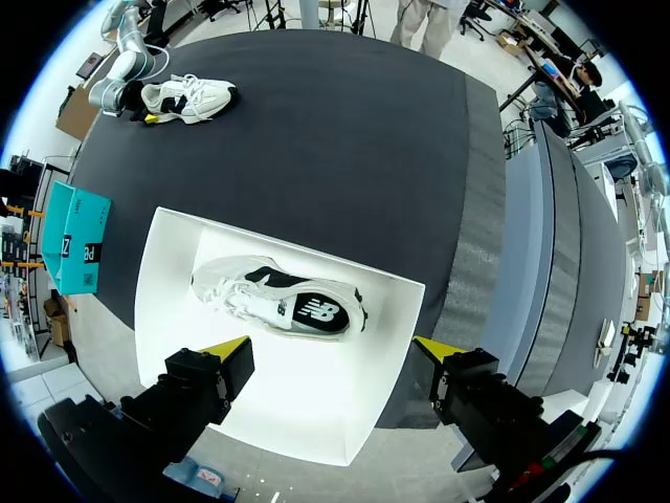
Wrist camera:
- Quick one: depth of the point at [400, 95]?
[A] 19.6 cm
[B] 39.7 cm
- B
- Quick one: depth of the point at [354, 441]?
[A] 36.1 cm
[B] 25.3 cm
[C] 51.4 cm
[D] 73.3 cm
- B
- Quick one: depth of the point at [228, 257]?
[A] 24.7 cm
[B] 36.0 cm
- B
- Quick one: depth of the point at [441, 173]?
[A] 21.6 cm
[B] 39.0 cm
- B
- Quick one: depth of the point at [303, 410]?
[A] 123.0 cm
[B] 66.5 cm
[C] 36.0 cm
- C
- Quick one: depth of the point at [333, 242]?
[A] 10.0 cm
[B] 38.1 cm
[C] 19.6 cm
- B
